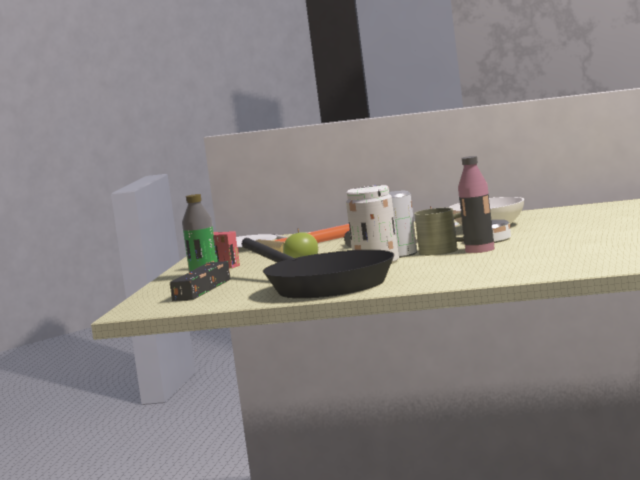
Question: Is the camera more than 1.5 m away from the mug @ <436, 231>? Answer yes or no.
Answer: yes

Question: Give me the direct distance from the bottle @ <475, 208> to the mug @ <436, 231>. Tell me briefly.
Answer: The distance of the bottle @ <475, 208> from the mug @ <436, 231> is about 0.09 m.

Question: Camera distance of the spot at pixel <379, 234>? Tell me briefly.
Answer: From the lens, the spot at pixel <379, 234> is about 3.47 m away.

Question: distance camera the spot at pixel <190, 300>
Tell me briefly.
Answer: In this image, the depth of the spot at pixel <190, 300> is roughly 3.38 m.

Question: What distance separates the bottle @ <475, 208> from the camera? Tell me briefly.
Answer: Looking through the camera, the bottle @ <475, 208> is about 3.47 m away.

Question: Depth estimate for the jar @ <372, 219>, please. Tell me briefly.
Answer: The camera is separated from the jar @ <372, 219> by 3.46 m.

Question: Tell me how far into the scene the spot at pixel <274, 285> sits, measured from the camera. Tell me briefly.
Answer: Relative to the camera, the spot at pixel <274, 285> sits at a depth of 3.29 m.

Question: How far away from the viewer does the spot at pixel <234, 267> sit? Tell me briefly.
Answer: The camera is separated from the spot at pixel <234, 267> by 3.69 m.

